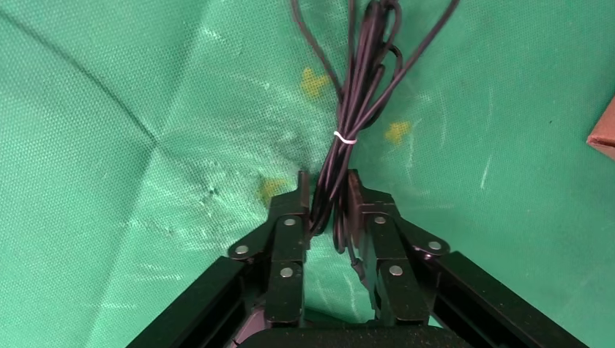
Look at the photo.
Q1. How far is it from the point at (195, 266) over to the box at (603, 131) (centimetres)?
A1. about 26.2 cm

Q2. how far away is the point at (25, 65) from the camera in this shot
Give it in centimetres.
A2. about 13.1 cm

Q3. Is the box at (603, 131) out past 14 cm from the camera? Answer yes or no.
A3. yes

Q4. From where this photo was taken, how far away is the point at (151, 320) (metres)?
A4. about 0.184 m

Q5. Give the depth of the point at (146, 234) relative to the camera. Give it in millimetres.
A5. about 166 mm

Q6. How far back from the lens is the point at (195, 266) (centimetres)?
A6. about 17.8 cm

